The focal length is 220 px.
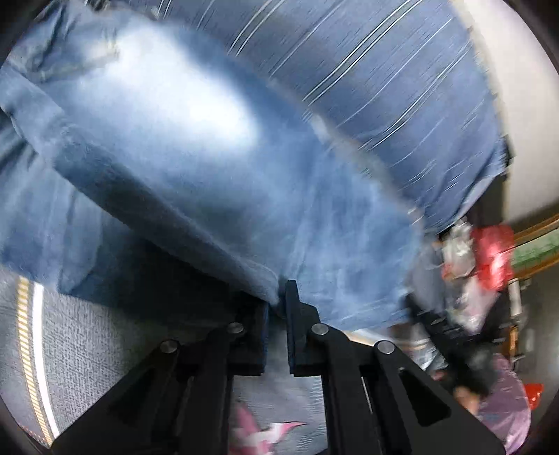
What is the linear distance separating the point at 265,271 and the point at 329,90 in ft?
1.075

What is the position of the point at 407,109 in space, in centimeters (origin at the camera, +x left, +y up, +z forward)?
(-25.4, 23.7, 31.2)

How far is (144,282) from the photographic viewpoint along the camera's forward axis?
88 millimetres

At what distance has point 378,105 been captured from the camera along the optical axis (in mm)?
313

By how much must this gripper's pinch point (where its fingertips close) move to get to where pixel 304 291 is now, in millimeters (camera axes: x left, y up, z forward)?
(-19, -8, 16)

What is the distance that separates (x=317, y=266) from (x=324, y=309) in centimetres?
3.4

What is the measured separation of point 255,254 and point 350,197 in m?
0.133

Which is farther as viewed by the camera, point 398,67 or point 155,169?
point 398,67

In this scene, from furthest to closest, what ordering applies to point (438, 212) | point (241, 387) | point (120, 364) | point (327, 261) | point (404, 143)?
point (438, 212) > point (404, 143) > point (327, 261) > point (241, 387) > point (120, 364)

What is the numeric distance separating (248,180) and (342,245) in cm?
10.1

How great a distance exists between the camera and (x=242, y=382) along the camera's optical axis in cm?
10.4

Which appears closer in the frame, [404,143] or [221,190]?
[221,190]

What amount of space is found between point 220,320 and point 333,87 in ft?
1.209

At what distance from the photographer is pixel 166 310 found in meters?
0.090

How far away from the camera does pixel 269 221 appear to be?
14.4 cm

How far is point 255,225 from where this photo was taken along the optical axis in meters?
0.137

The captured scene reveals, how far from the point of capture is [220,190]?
0.422 feet

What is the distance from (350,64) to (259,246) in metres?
0.336

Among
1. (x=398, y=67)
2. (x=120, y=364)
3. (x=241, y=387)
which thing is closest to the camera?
(x=120, y=364)

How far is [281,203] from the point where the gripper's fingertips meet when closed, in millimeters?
60

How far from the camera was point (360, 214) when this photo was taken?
0.216 meters

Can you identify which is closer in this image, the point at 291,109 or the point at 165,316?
the point at 165,316

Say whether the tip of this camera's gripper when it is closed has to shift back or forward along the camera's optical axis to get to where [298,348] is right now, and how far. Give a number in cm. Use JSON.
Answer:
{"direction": "back", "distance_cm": 6.4}

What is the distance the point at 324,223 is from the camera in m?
0.178

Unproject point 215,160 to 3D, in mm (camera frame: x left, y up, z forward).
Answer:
(41, 46, 132)

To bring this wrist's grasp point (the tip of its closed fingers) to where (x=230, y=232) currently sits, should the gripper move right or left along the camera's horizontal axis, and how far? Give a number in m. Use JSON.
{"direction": "left", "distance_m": 0.028}

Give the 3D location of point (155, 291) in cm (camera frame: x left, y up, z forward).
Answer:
(6.0, -3.0, 9.0)
